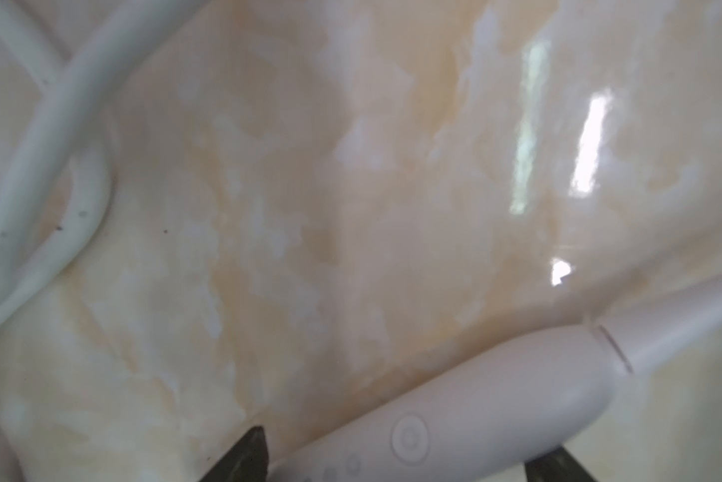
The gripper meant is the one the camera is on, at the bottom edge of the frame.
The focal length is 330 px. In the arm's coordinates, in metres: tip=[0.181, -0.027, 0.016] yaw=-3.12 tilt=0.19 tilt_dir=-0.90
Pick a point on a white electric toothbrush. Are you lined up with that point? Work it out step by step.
White electric toothbrush: pixel (447, 429)
Going straight down, the gripper lands at: (398, 450)
Gap right in the image ≈ 0.011 m
Gap up in the image ≈ 0.021 m
Image right, in the arm's axes = (cos(yaw), sin(yaw)) = (cos(-3.12), sin(-3.12)) = (-1.000, -0.022)
Image up, in the arm's axes = (-sin(yaw), cos(yaw)) = (0.022, -1.000)
Move = gap right × image right + gap up × image up = 0.011 × (-1.000, -0.022) + 0.021 × (0.022, -1.000) = (-0.011, -0.021) m
New position = tip + move = (0.181, -0.027) + (-0.011, -0.021) = (0.170, -0.048) m
Distance to move = √((-0.011)² + (-0.021)²) = 0.024 m
Lined up (within 0.02 m)? 0.024 ≥ 0.02, so no
